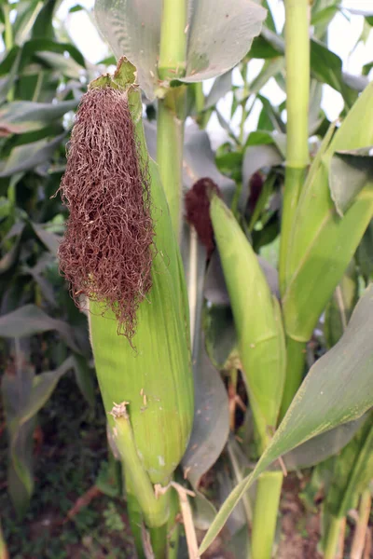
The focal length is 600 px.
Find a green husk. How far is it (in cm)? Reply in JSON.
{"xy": [153, 351], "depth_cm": 35.6}
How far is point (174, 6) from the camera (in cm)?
37.5
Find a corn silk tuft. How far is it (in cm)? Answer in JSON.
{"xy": [107, 210], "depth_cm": 30.0}
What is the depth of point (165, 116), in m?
0.399
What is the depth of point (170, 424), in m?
0.380
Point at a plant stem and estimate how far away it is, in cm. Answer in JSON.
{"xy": [172, 149], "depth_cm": 40.1}
